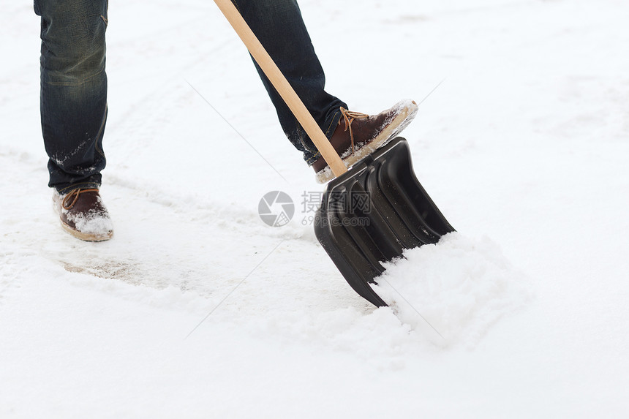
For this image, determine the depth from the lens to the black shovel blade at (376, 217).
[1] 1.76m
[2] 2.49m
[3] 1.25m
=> [1]
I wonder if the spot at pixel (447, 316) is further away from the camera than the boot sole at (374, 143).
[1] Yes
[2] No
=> [2]
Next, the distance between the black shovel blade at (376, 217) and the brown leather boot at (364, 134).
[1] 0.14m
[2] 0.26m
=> [2]
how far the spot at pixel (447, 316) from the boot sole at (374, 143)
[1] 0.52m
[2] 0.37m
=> [1]
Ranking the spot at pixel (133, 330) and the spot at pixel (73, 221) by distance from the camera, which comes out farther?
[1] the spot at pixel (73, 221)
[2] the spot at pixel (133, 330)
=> [1]
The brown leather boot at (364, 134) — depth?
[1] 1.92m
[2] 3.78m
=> [1]
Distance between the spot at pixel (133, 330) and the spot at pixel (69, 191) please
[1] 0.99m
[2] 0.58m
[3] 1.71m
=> [2]
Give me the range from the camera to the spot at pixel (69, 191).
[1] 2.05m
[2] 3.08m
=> [1]
